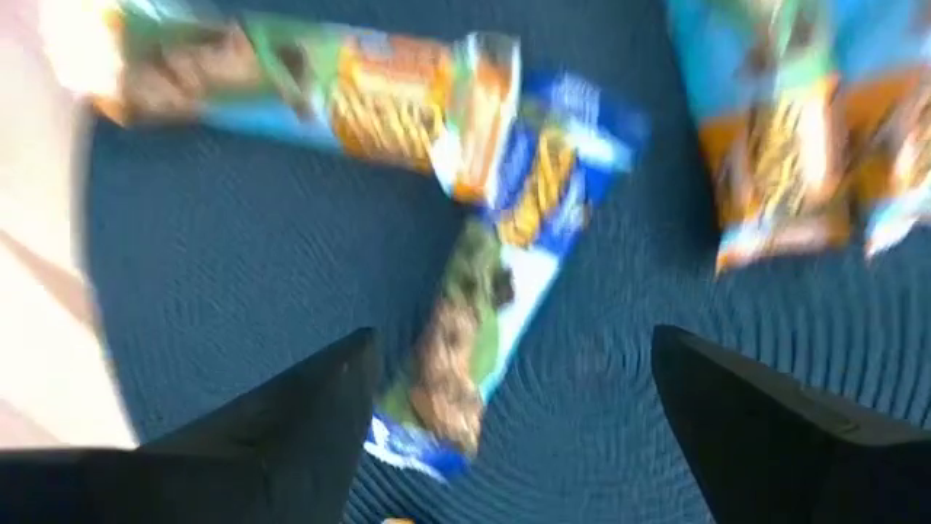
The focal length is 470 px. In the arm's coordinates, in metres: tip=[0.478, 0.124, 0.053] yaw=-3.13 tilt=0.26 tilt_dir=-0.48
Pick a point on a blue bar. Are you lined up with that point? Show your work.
Blue bar: pixel (502, 277)
Where the gripper would land: (534, 298)
Offset right in the picture ≈ -0.009 m
Offset up in the picture ≈ 0.006 m
Picture right, in the arm's axes = (cos(yaw), sin(yaw)) = (cos(-3.13), sin(-3.13)) = (-1.000, -0.012)
Picture up, in the arm's axes = (-sin(yaw), cos(yaw)) = (0.012, -1.000)
Move = offset right × picture right + offset up × picture up = -0.009 × (-1.000, -0.012) + 0.006 × (0.012, -1.000) = (0.009, -0.006) m
New position = tip + move = (0.478, 0.124) + (0.009, -0.006) = (0.487, 0.118) m
Distance to move = √(0.009² + (-0.006)²) = 0.011 m
Lined up (within 0.02 m)? 0.011 < 0.02, so yes
